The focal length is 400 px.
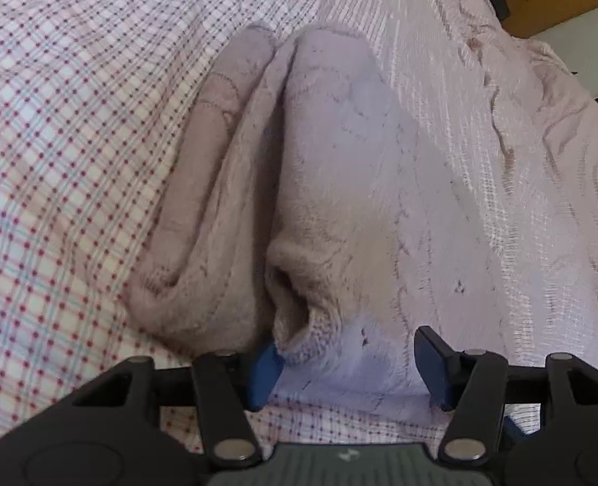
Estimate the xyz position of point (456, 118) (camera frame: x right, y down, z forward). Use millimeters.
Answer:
(211, -172, 502)

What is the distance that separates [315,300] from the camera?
5.73 inches

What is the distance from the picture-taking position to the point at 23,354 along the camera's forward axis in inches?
4.10

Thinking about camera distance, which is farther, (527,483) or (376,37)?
(376,37)

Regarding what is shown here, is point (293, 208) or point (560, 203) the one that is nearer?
point (293, 208)

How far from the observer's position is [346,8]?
1.158ft

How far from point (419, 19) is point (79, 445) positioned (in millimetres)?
671

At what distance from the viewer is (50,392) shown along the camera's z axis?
107 mm

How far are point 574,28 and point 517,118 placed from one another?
2.364 meters

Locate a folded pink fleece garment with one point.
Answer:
(344, 190)

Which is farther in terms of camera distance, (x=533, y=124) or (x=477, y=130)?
(x=533, y=124)

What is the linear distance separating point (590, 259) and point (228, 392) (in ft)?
3.710

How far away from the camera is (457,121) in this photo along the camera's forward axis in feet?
1.658

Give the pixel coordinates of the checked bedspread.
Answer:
[26,126]

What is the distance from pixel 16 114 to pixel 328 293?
0.139m

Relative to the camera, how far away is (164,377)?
0.303ft

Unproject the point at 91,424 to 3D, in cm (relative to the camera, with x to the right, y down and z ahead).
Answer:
(-4.2, 3.5, 6.6)

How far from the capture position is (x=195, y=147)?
17.0 cm

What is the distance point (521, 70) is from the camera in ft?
3.596
